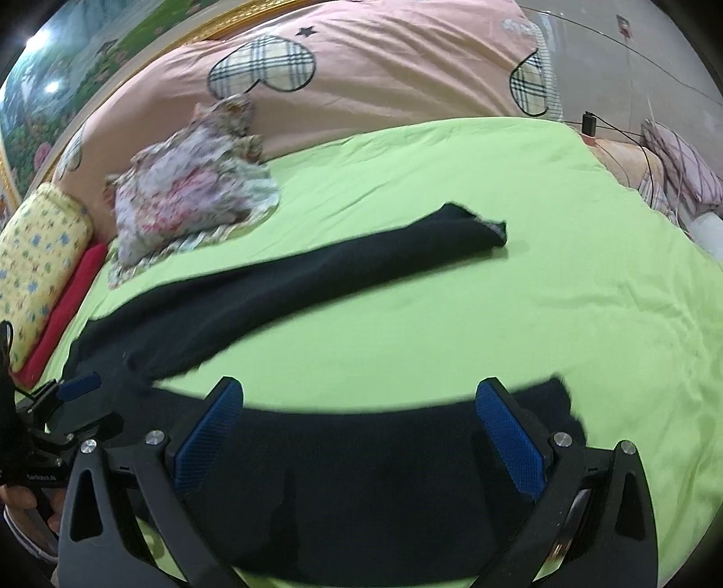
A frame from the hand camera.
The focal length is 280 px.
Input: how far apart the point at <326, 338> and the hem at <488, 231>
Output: 170 millimetres
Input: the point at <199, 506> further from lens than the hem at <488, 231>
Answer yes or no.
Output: no
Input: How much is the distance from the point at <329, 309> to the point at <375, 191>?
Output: 209 millimetres
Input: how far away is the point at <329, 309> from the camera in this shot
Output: 248 millimetres
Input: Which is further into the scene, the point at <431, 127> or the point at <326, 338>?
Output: the point at <431, 127>
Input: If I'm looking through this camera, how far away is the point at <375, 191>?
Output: 372 millimetres
